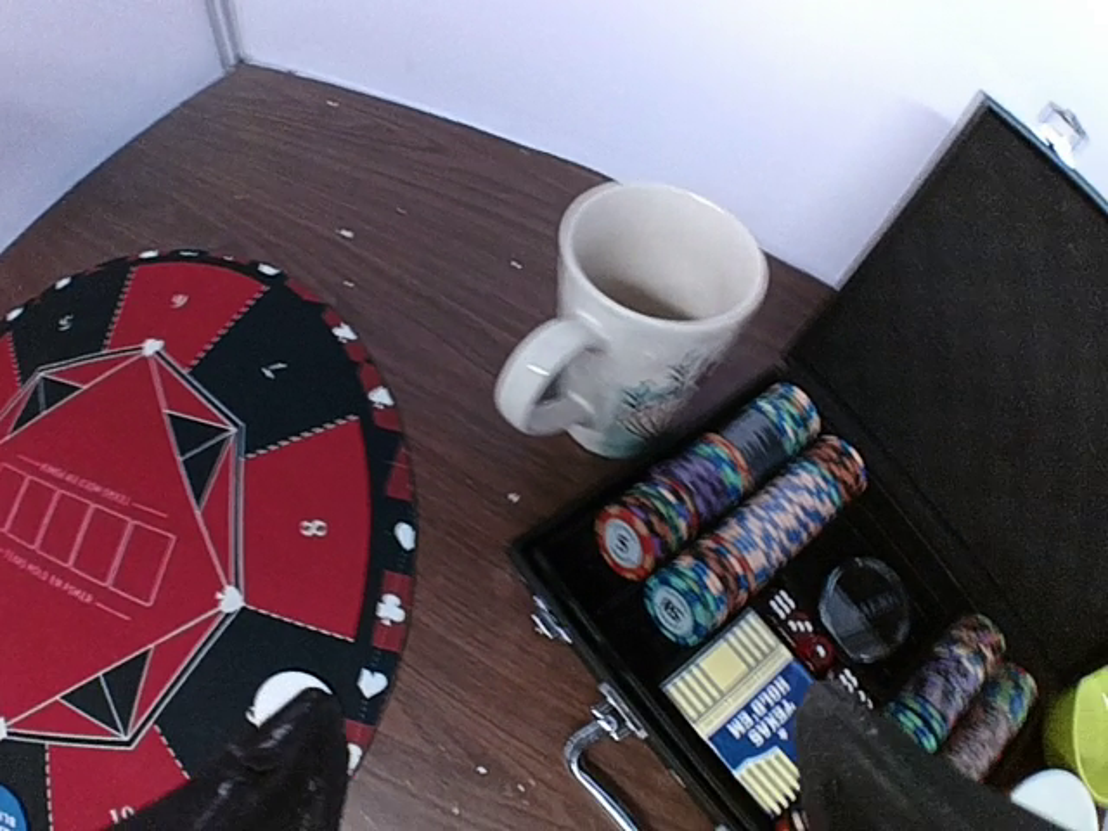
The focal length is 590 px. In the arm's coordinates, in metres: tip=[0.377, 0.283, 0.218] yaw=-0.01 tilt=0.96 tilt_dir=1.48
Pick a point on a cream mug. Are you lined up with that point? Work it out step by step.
Cream mug: pixel (663, 276)
Spot straight below the gripper: (530, 730)
Offset right in the picture: about 0.065 m
Offset up in the picture: about 0.214 m
Picture right, in the arm's axes = (cos(yaw), sin(yaw)) = (cos(-0.01), sin(-0.01)) = (1.000, -0.010)
Picture up, in the arm's axes = (-sin(yaw), cos(yaw)) = (0.010, 1.000)
Move = offset right * picture right + offset up * picture up = 0.065 * (1.000, -0.010) + 0.214 * (0.010, 1.000) = (0.067, 0.213) m
Target = tip + move = (0.377, 0.283) + (0.067, 0.213) = (0.444, 0.496) m
Distance to move = sqrt(0.067^2 + 0.213^2) = 0.223 m
Lined up (within 0.02 m)? 0.223 >= 0.02, so no
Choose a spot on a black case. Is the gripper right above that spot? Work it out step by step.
Black case: pixel (956, 362)
Spot straight below the gripper: (530, 730)
Offset right in the picture: about 0.230 m
Offset up in the picture: about 0.161 m
Picture right, in the arm's axes = (cos(yaw), sin(yaw)) = (cos(-0.01), sin(-0.01)) = (1.000, -0.010)
Picture up, in the arm's axes = (-sin(yaw), cos(yaw)) = (0.010, 1.000)
Move = offset right * picture right + offset up * picture up = 0.230 * (1.000, -0.010) + 0.161 * (0.010, 1.000) = (0.232, 0.159) m
Target = tip + move = (0.377, 0.283) + (0.232, 0.159) = (0.609, 0.442) m
Distance to move = sqrt(0.232^2 + 0.159^2) = 0.281 m
Lined up (within 0.02 m)? 0.281 >= 0.02, so no
